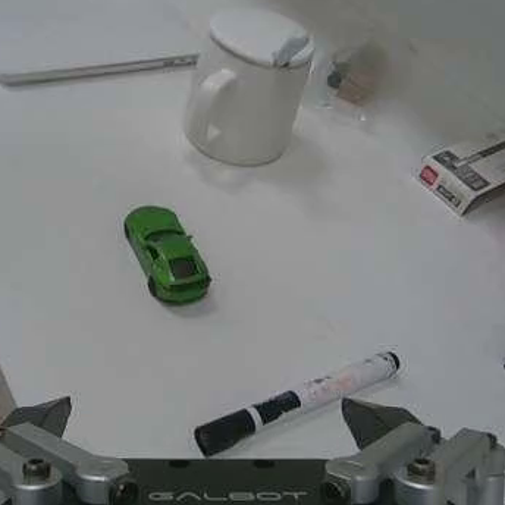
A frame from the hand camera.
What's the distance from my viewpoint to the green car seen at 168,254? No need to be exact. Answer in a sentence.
Measured from the camera, the green car seen at 168,254 is 37 centimeters away.

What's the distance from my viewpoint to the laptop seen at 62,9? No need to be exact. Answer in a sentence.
Measured from the camera, the laptop seen at 62,9 is 57 centimeters away.

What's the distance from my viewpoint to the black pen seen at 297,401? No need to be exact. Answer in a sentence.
Measured from the camera, the black pen seen at 297,401 is 33 centimeters away.

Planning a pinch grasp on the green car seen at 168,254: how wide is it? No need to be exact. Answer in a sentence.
The green car seen at 168,254 is roughly 4 centimeters across.

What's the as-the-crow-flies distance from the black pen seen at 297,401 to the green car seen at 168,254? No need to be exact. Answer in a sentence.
From the black pen seen at 297,401 to the green car seen at 168,254 it is 12 centimeters.

